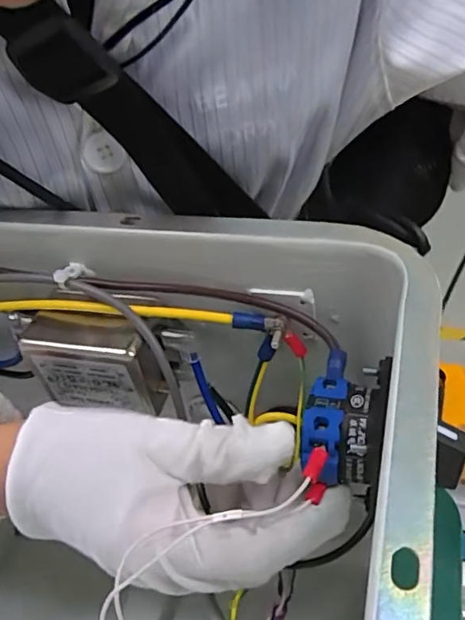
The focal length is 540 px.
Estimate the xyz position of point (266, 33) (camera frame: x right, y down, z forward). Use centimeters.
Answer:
(1.4, -11.3, 23.0)

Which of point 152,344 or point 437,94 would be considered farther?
point 437,94

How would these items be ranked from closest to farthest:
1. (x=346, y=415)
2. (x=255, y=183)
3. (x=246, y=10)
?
(x=346, y=415), (x=246, y=10), (x=255, y=183)

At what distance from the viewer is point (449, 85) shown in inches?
11.55

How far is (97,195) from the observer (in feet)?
0.909

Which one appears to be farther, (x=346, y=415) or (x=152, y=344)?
(x=152, y=344)

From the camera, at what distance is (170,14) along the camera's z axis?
8.60 inches

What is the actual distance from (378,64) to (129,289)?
15.9 centimetres

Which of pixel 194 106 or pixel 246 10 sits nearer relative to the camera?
pixel 246 10

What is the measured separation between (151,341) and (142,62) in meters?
0.118

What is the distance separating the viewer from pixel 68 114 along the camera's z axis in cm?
24.5

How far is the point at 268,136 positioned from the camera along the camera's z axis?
0.850 feet

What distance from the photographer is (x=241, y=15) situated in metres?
0.225

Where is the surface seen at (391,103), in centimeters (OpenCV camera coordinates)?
(8.0, -10.2, 27.3)

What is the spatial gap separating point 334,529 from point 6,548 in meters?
0.268

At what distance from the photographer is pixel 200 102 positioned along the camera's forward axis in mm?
247

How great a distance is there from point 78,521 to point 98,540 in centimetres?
1.1

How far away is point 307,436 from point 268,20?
168 mm

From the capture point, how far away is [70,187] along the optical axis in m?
0.270

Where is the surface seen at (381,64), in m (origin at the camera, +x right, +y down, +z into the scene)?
(0.071, -0.115, 0.260)

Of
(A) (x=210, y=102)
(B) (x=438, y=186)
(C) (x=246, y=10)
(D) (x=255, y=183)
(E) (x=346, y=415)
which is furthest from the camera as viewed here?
(B) (x=438, y=186)

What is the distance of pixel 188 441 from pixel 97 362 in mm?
70

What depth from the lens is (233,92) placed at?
0.245 m
